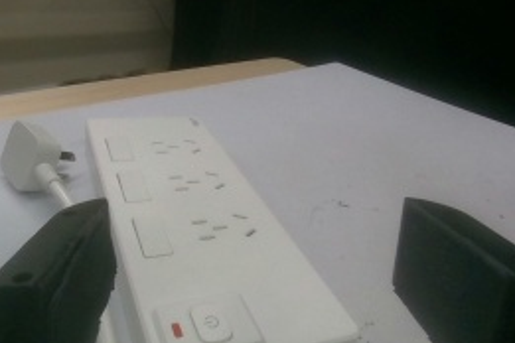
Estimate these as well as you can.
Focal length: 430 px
Operator: Suppose the plug seen at (30, 154) leans over sideways onto the white power strip seen at (237, 316). Which side of the plug seen at (30, 154) should be propped, left or right, camera's view?
Robot: right
Operator: From which side of the photo should a sideways-moving cover start so that the plug seen at (30, 154) stays visible longer than the white power strip seen at (237, 316), left or right?
Robot: right
Operator: Trimming the image from the bottom edge upward, which of the white power strip seen at (237, 316) or the plug seen at (30, 154) stays visible longer?
Robot: the plug
Operator: Judging sizes from this photo as if everything were the same distance away, would you overestimate or underestimate the size of the plug seen at (30, 154) relative to the white power strip seen at (237, 316)?
Robot: underestimate
